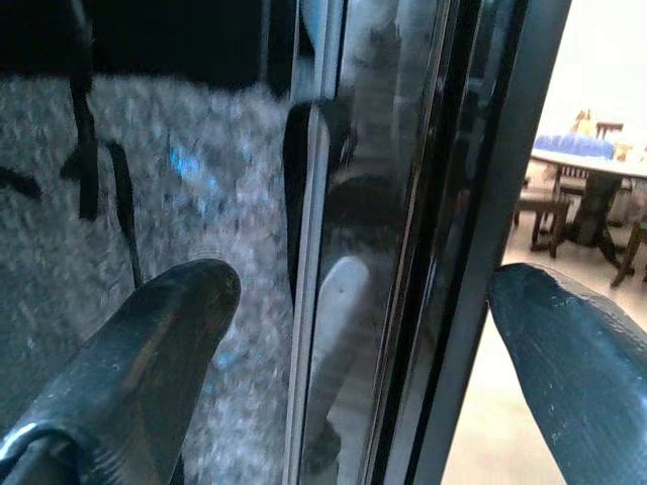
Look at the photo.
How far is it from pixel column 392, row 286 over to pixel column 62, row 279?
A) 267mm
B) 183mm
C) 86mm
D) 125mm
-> D) 125mm
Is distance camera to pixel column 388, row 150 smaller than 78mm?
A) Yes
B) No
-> B) No
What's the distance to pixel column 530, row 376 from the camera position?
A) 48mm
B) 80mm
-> B) 80mm
